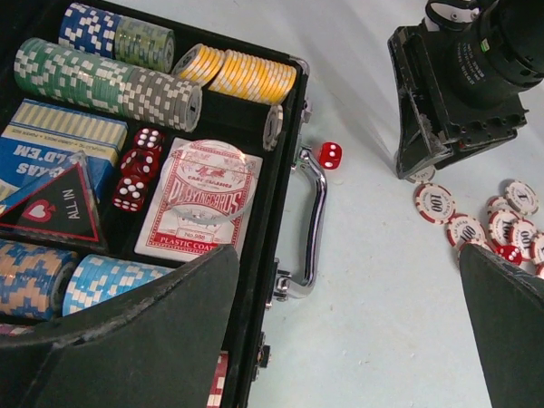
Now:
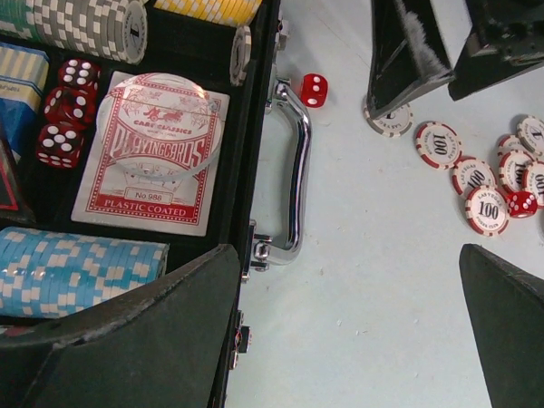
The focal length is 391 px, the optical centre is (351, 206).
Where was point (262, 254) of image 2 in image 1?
[283, 286]
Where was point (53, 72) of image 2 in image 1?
[130, 138]
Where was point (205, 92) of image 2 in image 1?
[244, 155]
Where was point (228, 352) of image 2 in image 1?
[252, 365]
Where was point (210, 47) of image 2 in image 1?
[249, 120]
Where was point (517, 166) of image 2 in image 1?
[504, 223]
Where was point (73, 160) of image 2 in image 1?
[139, 205]
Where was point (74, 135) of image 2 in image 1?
[142, 186]
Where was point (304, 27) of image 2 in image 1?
[325, 106]
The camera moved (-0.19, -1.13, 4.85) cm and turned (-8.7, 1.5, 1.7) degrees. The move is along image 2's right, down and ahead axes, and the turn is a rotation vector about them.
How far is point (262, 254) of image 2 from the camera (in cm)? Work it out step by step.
Same point in image 1: (283, 286)
Lens distortion: small
Corrected for the turn = (283, 286) rotated by (8.7, -1.5, -1.7) degrees = (275, 228)
Shift in y = 228 - 254 = -26 px
Pixels from centre = 228 - 206 = 22 px
Depth = (focal length · move down - pixels from centre · move ahead) / shift = (391 · (-1.13) - 22 · 4.85) / (-26) = (-441.83 - 106.7) / (-26) = -548.53 / (-26) = 21.1 cm
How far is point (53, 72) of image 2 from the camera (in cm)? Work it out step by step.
Same point in image 1: (130, 138)
Lens distortion: small
Corrected for the turn = (130, 138) rotated by (8.7, -1.5, -1.7) degrees = (104, 80)
Shift in x = 104 - 53 = 51 px
Pixels from centre = 104 - 351 = -247 px
Depth = (focal length · move right - pixels from centre · move ahead) / shift = (391 · (-0.19) - (-247) · 4.85) / 51 = (-74.29 - (-1197.95)) / 51 = 1123.66 / 51 = 22.0 cm
